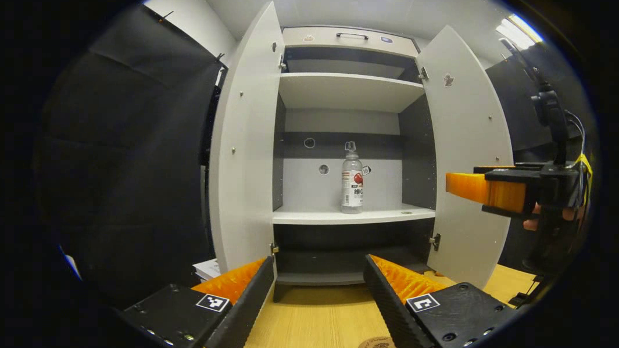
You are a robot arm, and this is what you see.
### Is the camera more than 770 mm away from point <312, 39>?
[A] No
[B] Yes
A

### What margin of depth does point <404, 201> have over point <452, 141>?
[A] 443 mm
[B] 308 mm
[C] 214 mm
B

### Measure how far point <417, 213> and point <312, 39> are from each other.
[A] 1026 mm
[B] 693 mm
B

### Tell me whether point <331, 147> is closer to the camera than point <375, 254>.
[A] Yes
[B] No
B

